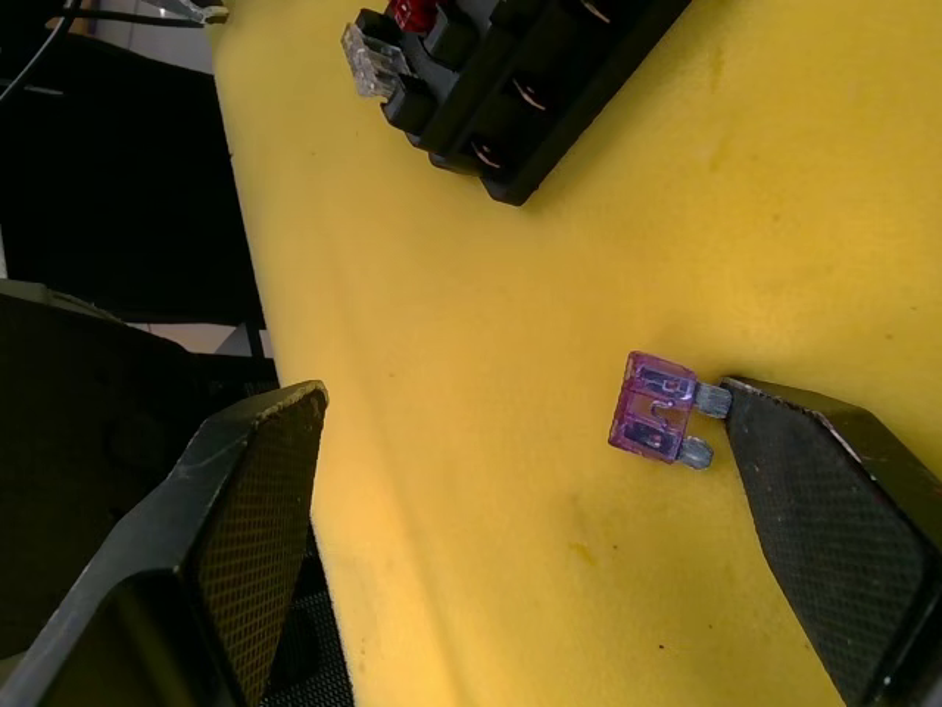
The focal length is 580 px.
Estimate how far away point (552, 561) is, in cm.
12.1
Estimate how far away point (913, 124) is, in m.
0.079
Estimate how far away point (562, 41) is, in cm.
10.7
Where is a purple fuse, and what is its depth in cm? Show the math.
Position in the image: (660, 410)
Edges: (653, 458), (683, 367)
Apparent size = sqrt((683 - 653)**2 + (458 - 367)**2) = 96 px
Real size ~ 1.6 cm
Distance = focal length * real size / apparent size = 580 * 1.6 / 96 = 9.7 cm
